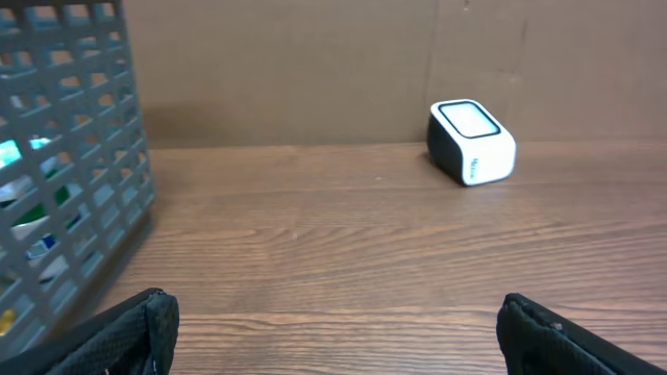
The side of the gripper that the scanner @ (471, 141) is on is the right.
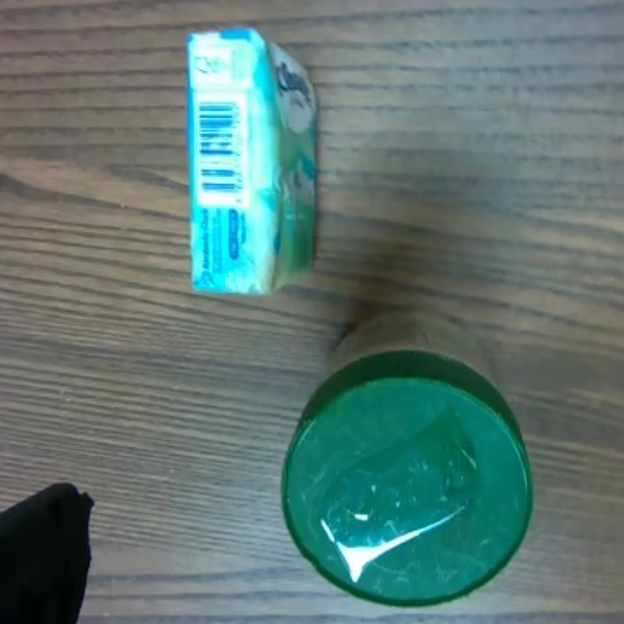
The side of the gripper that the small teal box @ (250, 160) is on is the left.
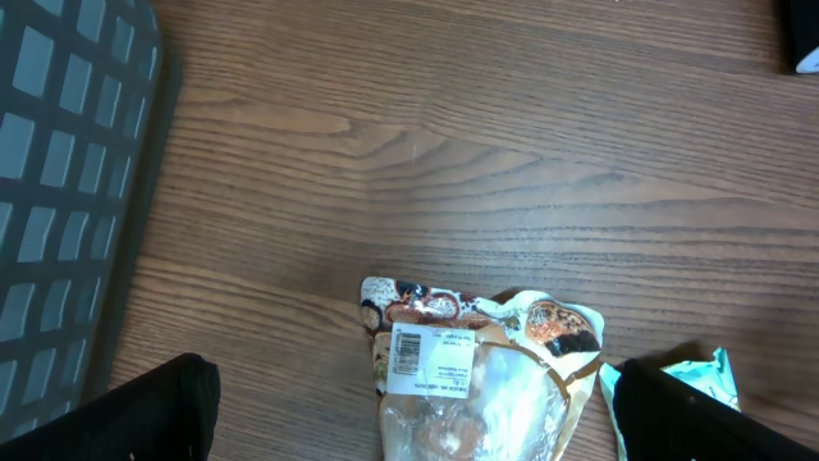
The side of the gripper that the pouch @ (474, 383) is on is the right.
